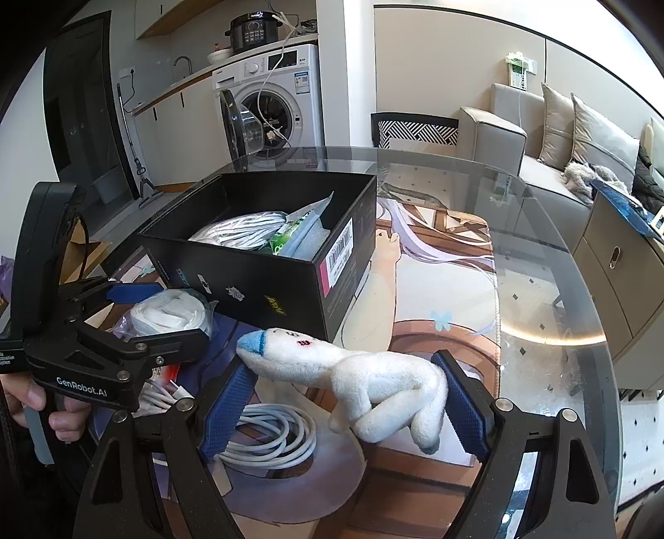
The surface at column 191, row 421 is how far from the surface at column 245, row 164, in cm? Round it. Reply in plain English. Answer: About 59 cm.
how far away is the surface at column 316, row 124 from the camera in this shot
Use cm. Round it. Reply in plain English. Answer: 100 cm.
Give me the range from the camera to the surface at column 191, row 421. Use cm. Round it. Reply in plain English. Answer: 6 cm, roughly.
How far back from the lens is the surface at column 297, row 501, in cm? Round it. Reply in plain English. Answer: Its depth is about 10 cm.
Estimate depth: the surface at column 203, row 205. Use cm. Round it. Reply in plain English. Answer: 23 cm or so.
